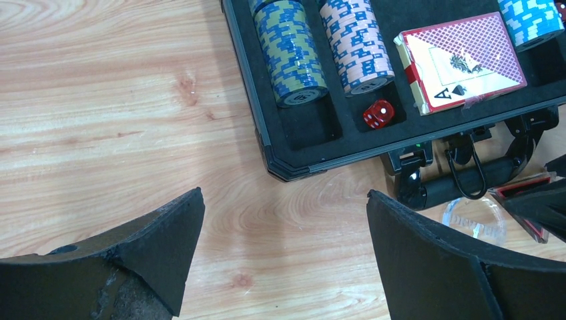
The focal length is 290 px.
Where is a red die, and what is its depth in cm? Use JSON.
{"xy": [380, 113], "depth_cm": 22.0}
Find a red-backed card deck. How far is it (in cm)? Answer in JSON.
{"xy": [458, 57], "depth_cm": 22.0}
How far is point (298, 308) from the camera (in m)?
0.237
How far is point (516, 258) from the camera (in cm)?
7.0
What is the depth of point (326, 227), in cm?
24.9
